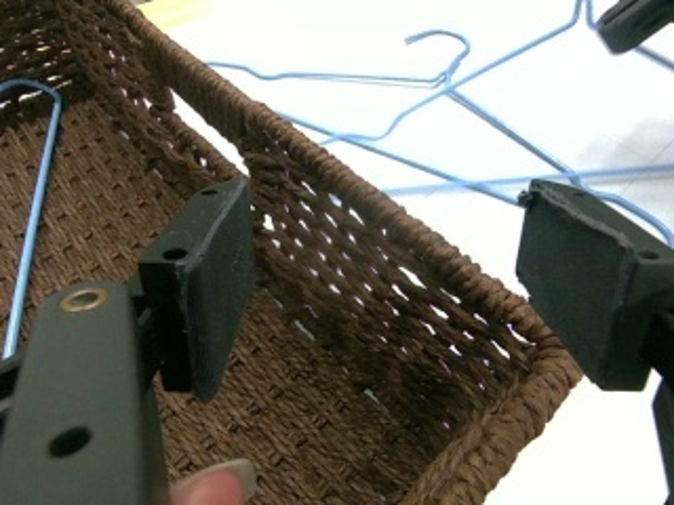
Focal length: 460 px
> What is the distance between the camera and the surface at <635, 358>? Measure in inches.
3.1 in
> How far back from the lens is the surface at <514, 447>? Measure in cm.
10.1 cm
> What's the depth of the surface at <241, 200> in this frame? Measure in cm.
10.4 cm
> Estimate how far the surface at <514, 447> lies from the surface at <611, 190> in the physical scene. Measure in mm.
288 mm
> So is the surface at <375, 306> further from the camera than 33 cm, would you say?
no
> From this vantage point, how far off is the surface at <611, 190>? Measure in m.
0.323 m
